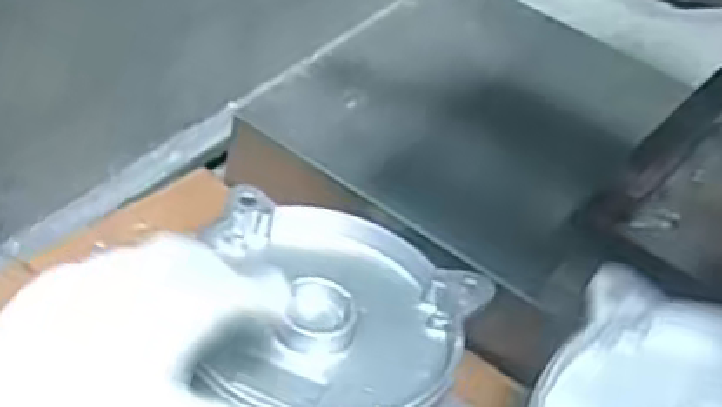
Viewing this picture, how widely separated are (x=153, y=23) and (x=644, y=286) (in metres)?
0.318

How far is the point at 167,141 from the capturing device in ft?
2.378

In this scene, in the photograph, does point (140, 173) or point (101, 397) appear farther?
point (140, 173)

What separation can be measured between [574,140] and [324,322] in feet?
0.764

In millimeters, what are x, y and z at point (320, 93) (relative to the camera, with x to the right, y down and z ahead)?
(-26, -70, 685)

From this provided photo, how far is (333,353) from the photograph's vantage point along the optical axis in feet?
1.676

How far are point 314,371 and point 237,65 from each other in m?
0.311

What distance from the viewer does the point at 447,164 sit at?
66.6cm

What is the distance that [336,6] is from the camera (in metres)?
0.822

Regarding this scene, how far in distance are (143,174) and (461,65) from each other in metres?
0.220

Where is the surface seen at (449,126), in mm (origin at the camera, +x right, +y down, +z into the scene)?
(54, -48, 683)

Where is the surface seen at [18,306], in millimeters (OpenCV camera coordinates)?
(-140, 42, 423)

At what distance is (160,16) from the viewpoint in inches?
25.17

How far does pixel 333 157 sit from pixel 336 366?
0.185 m

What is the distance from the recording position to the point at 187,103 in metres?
0.726

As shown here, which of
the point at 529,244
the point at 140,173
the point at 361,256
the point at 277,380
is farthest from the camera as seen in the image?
the point at 140,173

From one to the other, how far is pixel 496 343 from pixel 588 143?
0.137 metres

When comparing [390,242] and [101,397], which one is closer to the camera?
[101,397]

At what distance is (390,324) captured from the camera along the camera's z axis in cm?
53.4

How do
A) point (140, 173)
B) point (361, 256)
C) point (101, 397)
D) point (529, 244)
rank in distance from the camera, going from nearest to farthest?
point (101, 397) → point (361, 256) → point (529, 244) → point (140, 173)

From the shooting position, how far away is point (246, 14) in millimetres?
722

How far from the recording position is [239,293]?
1.466 ft

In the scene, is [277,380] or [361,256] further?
[361,256]
